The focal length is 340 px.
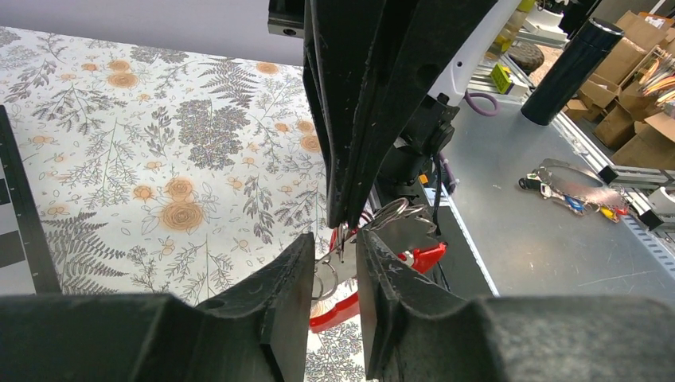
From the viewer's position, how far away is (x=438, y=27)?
0.09 meters

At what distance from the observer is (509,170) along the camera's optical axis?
60.5 cm

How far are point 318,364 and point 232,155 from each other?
288mm

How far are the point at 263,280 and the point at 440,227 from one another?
41.3cm

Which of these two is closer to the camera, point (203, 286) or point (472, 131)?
point (203, 286)

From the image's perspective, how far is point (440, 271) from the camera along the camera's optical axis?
1.375ft

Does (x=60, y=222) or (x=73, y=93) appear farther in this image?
(x=73, y=93)

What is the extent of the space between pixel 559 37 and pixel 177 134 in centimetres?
141.1

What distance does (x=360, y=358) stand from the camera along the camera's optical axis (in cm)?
32.9

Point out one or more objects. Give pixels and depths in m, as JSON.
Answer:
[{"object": "metal key blade", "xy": [401, 231], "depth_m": 0.170}]

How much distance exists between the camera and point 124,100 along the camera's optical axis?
0.49 meters

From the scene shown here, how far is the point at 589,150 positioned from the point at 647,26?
10.351 ft

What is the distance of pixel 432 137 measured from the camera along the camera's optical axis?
1.365 ft

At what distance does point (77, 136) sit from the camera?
42.3 cm

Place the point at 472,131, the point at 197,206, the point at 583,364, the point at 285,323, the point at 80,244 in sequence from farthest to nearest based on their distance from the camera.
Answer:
the point at 472,131
the point at 197,206
the point at 80,244
the point at 285,323
the point at 583,364

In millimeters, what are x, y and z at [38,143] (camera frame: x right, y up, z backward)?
(-357, 60, -402)

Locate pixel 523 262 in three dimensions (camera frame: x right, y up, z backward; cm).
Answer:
(25.2, -9.2, -46.4)

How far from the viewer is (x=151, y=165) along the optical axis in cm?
42.0
